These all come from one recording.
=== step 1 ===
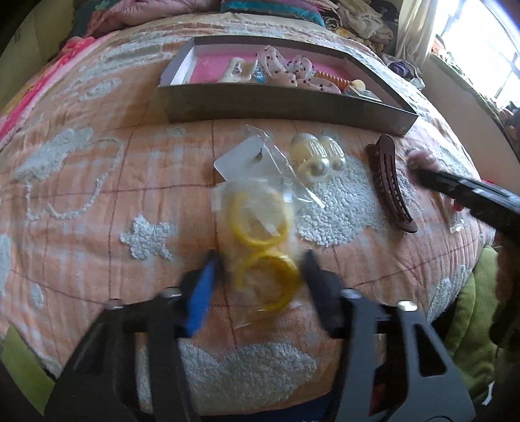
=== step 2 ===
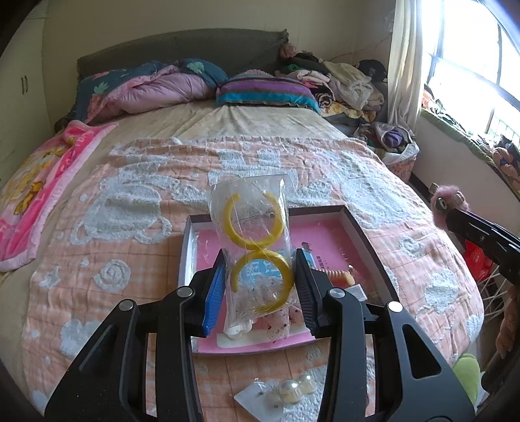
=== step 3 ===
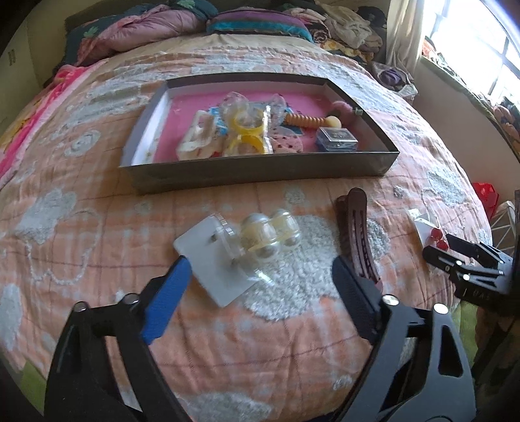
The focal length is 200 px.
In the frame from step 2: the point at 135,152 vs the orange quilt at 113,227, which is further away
The point at 135,152
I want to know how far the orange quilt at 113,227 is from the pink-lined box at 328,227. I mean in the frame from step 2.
0.438 m
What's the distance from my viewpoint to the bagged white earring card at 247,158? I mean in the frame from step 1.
0.139 m
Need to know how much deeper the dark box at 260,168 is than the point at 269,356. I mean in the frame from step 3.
0.061 m
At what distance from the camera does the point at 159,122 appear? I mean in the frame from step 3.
0.241 m
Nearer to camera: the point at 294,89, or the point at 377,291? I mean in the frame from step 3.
The point at 377,291
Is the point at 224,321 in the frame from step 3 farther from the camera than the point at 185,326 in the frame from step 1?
Yes
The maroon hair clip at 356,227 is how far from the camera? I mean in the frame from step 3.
0.176 m
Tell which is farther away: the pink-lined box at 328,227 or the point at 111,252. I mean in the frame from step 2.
The pink-lined box at 328,227
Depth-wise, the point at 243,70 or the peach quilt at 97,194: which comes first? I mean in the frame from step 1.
The peach quilt at 97,194
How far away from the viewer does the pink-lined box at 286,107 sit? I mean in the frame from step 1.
0.167 m
